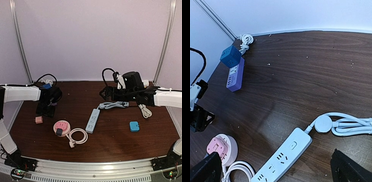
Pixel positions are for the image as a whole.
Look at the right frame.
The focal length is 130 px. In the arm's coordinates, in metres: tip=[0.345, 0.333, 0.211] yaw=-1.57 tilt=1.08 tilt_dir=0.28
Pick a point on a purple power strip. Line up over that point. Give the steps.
Purple power strip: pixel (235, 74)
Going straight down, the gripper lands at: (319, 163)
Gap right in the image ~ -0.245 m
Gap up in the image ~ 0.317 m
Image right, in the arm's axes = (cos(yaw), sin(yaw)) = (cos(-1.57), sin(-1.57)) = (0.001, -1.000)
Image up, in the arm's axes = (-sin(yaw), cos(yaw)) = (1.000, 0.001)
Move = gap right * image right + gap up * image up = -0.245 * (0.001, -1.000) + 0.317 * (1.000, 0.001) = (0.317, 0.245) m
Target = tip + move = (0.345, 0.333) + (0.317, 0.245) = (0.662, 0.578) m
Length of the move = sqrt(0.317**2 + 0.245**2) = 0.401 m
Lined up before the move (within 0.02 m)? 0.401 >= 0.02, so no
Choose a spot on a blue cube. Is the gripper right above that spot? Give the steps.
Blue cube: pixel (231, 56)
Going straight down, the gripper lands at: (319, 163)
Gap right in the image ~ -0.236 m
Gap up in the image ~ 0.363 m
Image right, in the arm's axes = (cos(yaw), sin(yaw)) = (cos(-1.57), sin(-1.57)) = (0.001, -1.000)
Image up, in the arm's axes = (-sin(yaw), cos(yaw)) = (1.000, 0.001)
Move = gap right * image right + gap up * image up = -0.236 * (0.001, -1.000) + 0.363 * (1.000, 0.001) = (0.363, 0.236) m
Target = tip + move = (0.345, 0.333) + (0.363, 0.236) = (0.708, 0.569) m
Length of the move = sqrt(0.363**2 + 0.236**2) = 0.433 m
Lined up (within 0.02 m)? 0.433 >= 0.02, so no
